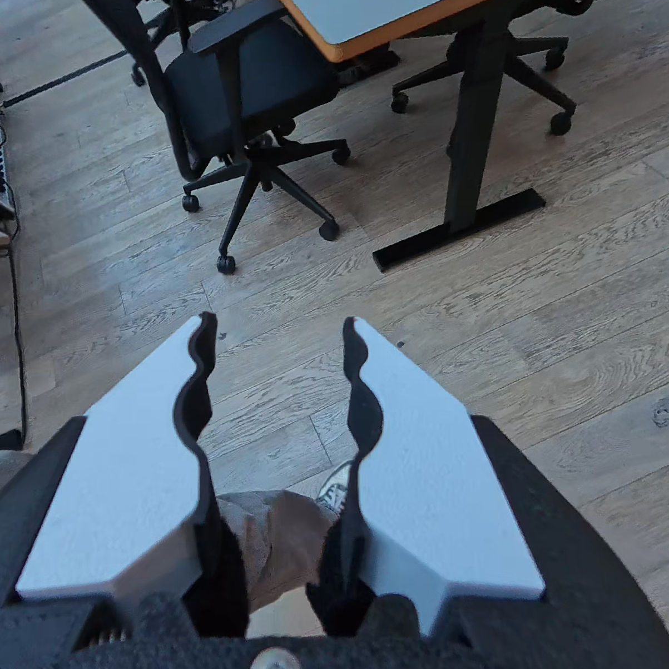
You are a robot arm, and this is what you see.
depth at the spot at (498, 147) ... 1.8 meters
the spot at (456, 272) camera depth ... 1.5 meters
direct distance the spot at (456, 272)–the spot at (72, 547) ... 1.5 meters
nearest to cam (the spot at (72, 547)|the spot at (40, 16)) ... the spot at (72, 547)
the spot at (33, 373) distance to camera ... 1.5 meters
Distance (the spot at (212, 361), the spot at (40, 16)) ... 4.2 meters
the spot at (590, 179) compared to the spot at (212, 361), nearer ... the spot at (212, 361)
